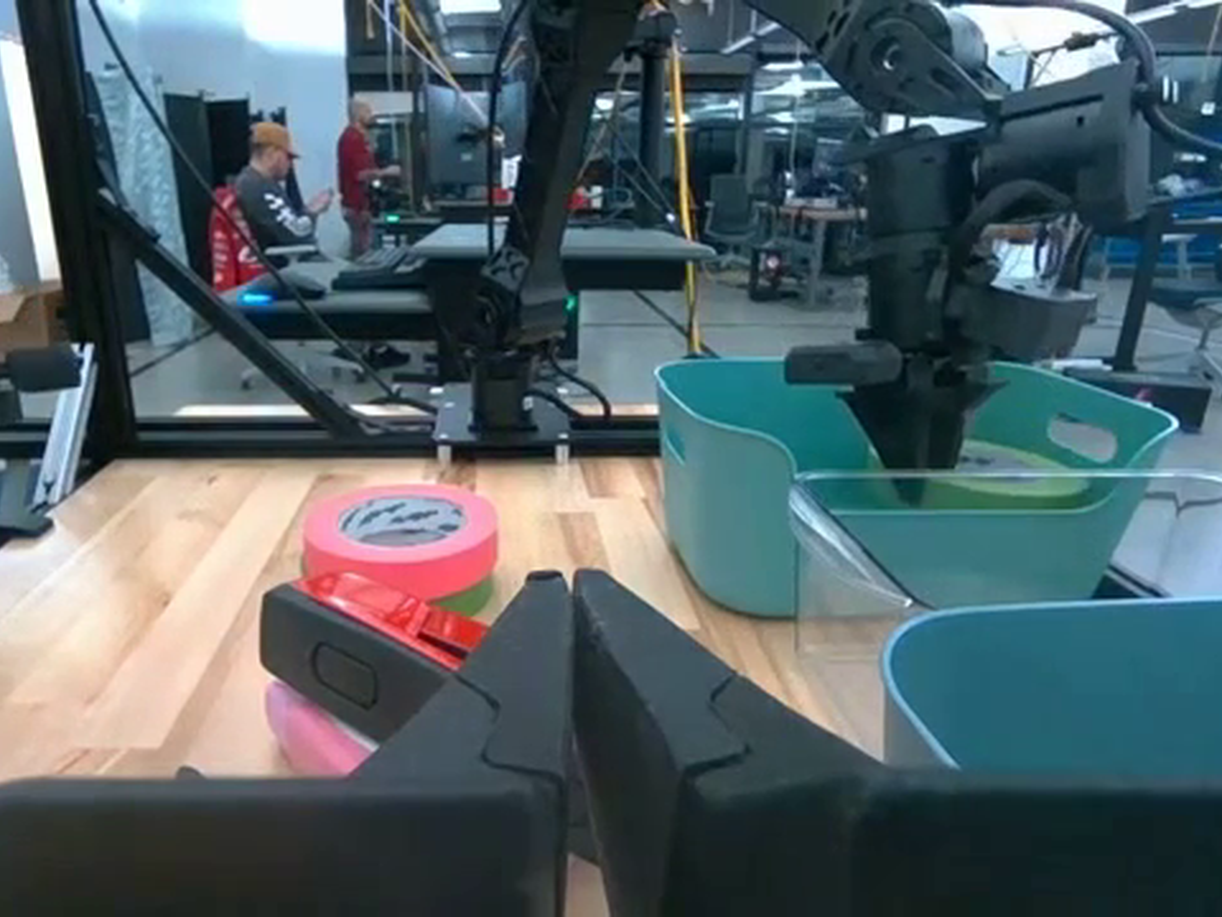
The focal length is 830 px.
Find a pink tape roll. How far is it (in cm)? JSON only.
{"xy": [403, 533], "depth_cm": 49.3}
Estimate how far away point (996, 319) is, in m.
0.445
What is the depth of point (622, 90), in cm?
156.8
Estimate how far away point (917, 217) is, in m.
0.458
